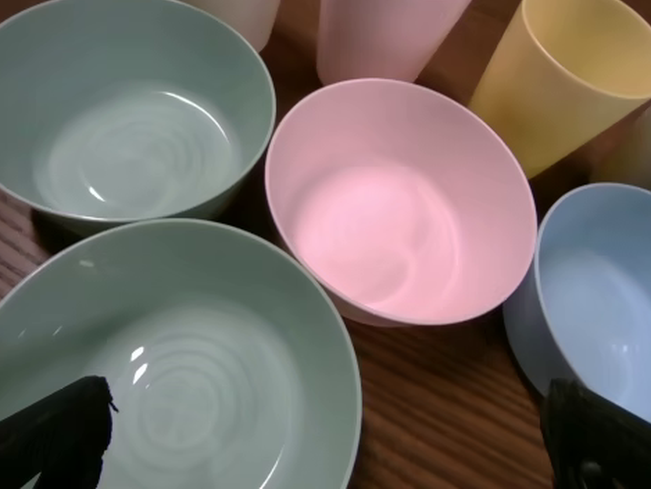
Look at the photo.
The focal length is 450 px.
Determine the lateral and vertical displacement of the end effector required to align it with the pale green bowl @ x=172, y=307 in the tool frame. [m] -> Move the gripper 0.066 meters to the left and 0.037 meters down.
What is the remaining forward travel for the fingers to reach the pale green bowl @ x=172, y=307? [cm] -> Something like 8.7 centimeters.
